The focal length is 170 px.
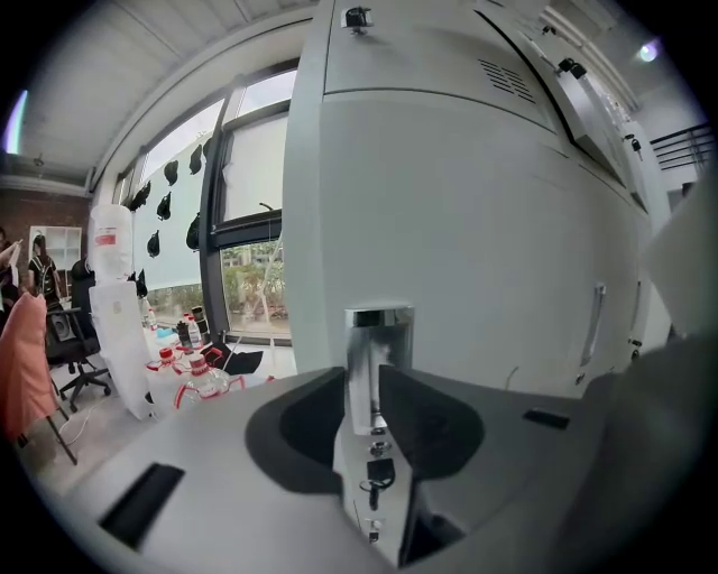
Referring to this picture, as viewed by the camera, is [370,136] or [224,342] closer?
[370,136]

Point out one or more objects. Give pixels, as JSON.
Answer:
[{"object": "key", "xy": [379, 477]}, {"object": "water dispenser", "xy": [113, 293]}]

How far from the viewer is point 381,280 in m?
0.112

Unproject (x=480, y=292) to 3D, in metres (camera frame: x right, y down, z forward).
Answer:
(0.088, 0.005, 0.111)

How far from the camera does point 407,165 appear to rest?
106 millimetres

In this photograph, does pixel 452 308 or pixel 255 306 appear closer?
pixel 452 308

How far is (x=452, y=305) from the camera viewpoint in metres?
0.112

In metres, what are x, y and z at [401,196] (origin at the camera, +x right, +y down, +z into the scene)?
(0.027, -0.062, 0.108)

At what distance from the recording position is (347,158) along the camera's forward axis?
4.20 inches

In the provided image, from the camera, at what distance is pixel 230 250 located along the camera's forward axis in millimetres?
909

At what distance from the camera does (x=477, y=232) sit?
0.108 m

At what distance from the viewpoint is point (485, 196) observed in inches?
4.17

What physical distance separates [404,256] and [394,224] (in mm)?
22

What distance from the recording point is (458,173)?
0.346 feet

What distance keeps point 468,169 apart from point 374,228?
0.092 meters

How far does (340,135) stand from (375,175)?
0.155 ft

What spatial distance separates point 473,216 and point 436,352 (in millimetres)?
104
